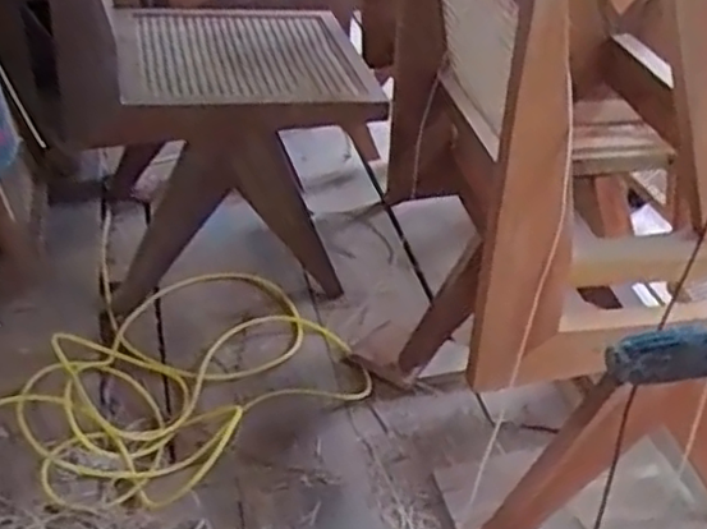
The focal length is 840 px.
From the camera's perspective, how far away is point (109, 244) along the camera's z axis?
1806 millimetres

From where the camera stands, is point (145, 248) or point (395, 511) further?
point (145, 248)

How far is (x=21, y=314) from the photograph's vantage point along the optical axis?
5.506 feet

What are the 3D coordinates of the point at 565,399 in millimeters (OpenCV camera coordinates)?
(364, 231, 1426)

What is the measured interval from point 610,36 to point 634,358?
1.06 metres

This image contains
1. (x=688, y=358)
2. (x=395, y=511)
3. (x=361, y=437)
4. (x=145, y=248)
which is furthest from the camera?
(x=145, y=248)

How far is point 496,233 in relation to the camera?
34.98 inches

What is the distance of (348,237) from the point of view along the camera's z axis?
1.95 meters

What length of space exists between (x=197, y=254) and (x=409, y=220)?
1.613ft

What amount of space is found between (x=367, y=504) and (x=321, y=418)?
0.19 m

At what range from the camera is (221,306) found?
1792 millimetres

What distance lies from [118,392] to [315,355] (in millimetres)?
362

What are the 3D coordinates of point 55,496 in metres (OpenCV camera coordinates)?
(-0.432, 0.337, 1.222)

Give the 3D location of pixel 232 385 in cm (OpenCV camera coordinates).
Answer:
(-22.0, 21.9, 152.6)

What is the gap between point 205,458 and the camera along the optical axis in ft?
4.38

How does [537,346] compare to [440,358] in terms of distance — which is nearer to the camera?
[537,346]

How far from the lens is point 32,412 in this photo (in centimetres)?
134.5

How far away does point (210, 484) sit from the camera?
1.28 meters

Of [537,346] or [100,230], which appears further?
[100,230]

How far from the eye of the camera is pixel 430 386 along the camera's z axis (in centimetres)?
153.1

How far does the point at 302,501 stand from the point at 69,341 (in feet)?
1.71

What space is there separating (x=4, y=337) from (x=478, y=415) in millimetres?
939

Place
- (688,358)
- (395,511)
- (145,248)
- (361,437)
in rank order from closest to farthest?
1. (688,358)
2. (395,511)
3. (361,437)
4. (145,248)
